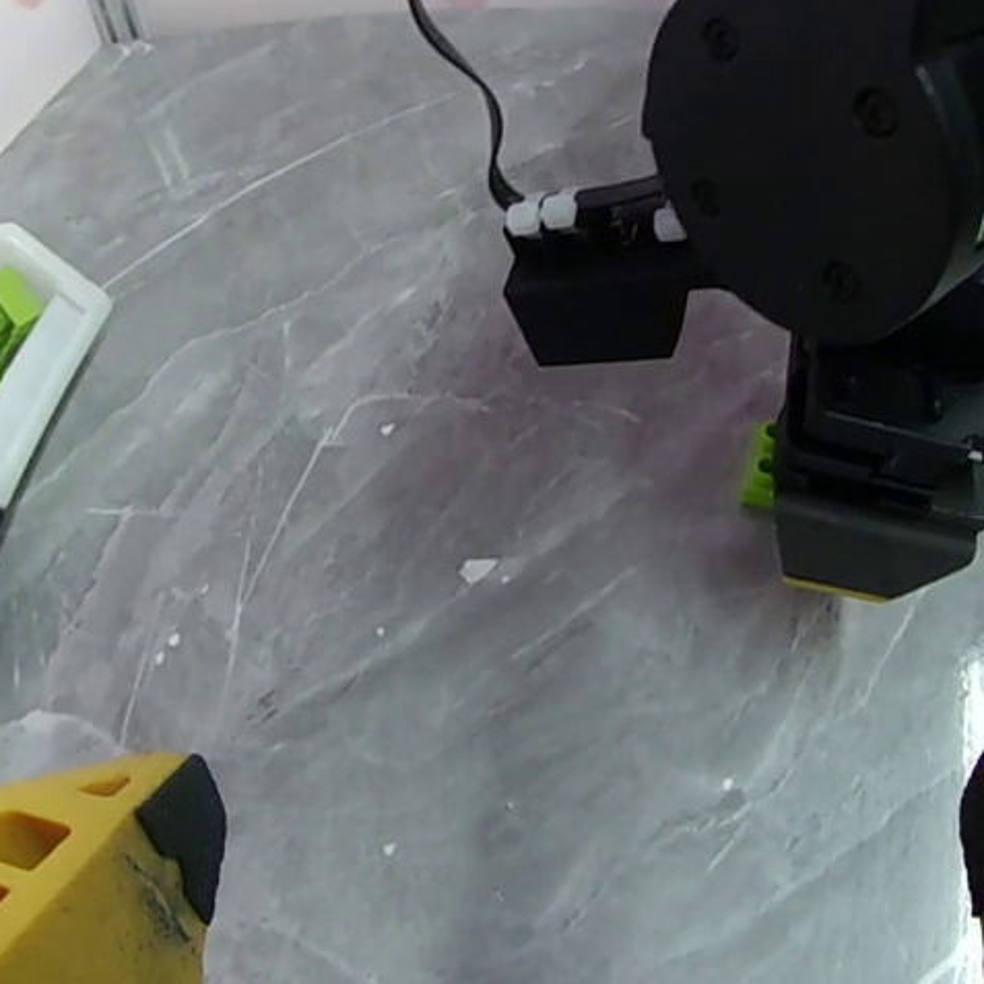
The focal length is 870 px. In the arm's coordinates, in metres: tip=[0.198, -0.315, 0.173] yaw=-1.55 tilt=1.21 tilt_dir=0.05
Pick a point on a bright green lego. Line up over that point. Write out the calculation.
Bright green lego: pixel (5, 310)
Going straight down, the gripper lands at: (644, 930)
Error right in the image ≈ -0.284 m
Error up in the image ≈ 0.220 m
Image right, in the arm's axes = (cos(yaw), sin(yaw)) = (cos(-1.55), sin(-1.55)) = (0.021, -1.000)
Image up, in the arm's axes = (-sin(yaw), cos(yaw)) = (1.000, 0.021)
Move = error right × image right + error up × image up = -0.284 × (0.021, -1.000) + 0.220 × (1.000, 0.021) = (0.214, 0.289) m
New position = tip + move = (0.198, -0.315) + (0.214, 0.289) = (0.412, -0.026) m
Distance to move = √(0.214² + 0.289²) = 0.360 m
Lined up before moving (within 0.02 m)? 0.360 ≥ 0.02, so no
